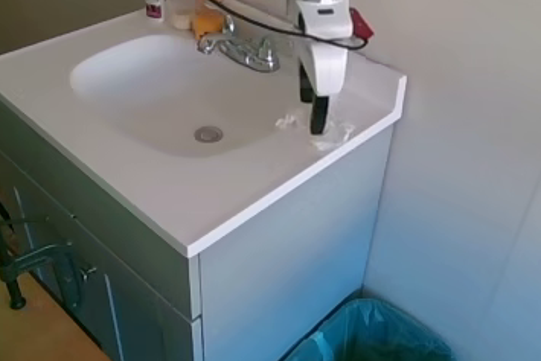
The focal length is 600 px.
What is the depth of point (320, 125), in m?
0.901
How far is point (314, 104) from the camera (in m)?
0.870
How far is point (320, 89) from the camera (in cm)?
80.8
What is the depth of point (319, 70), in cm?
79.5
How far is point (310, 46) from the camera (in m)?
0.790
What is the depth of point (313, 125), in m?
0.899
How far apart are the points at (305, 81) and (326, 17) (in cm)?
18.7
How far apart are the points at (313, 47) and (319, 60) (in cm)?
1.8
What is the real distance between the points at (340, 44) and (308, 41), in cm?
4.2
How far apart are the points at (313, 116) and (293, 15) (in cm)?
15.3
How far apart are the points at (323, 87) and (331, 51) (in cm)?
5.1
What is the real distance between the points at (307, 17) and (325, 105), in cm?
14.6
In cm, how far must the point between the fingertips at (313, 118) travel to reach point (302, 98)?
4.4
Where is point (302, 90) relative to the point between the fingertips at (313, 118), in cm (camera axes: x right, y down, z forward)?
-1.6, -4.5, 1.6
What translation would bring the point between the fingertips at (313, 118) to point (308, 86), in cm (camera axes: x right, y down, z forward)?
-0.6, -5.2, 1.3
